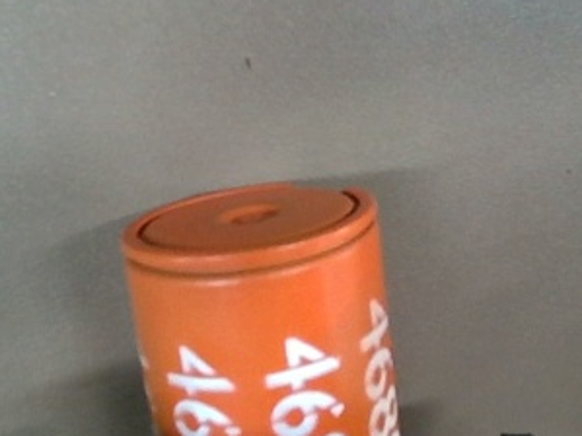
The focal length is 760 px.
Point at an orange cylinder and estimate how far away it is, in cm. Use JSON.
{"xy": [269, 409], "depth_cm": 12.1}
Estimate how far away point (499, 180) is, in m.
0.165
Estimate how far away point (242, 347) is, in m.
0.119
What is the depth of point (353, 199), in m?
0.146
